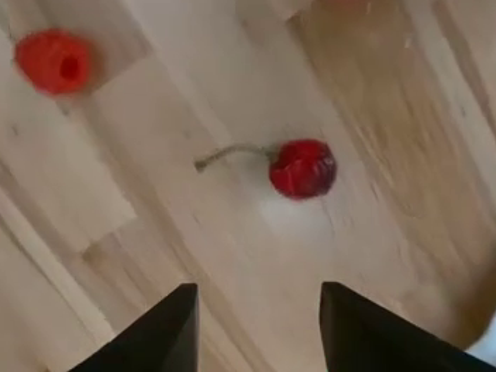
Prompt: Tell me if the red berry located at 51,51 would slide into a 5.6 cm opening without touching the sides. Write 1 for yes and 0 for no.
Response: 1

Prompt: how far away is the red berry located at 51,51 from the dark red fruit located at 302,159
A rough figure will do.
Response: About 9 cm.

